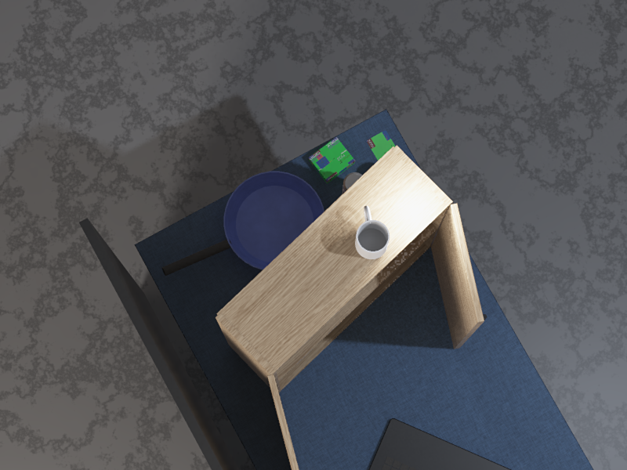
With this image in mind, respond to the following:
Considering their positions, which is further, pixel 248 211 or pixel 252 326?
pixel 248 211

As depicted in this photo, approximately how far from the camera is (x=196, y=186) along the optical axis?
4674 millimetres

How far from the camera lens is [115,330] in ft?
15.108

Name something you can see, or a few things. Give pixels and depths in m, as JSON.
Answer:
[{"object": "box", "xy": [331, 160], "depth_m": 3.896}]

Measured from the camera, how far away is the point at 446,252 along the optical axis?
11.793 feet

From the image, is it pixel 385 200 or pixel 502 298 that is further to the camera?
pixel 502 298

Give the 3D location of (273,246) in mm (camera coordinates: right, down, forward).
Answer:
(-96, 27, 3886)

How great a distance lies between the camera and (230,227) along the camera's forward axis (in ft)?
12.696

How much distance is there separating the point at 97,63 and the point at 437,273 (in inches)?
55.00

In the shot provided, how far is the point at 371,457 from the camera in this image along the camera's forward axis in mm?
3807

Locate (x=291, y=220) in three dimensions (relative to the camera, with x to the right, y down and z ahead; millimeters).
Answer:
(-51, -34, 3896)

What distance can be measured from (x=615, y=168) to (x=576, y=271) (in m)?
0.322

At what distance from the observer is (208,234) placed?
3.894m

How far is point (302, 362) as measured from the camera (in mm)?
3830

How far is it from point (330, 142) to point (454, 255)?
0.585 meters

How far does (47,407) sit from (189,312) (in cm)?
88.9

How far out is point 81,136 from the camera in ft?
15.414

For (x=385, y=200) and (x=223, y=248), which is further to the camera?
(x=223, y=248)
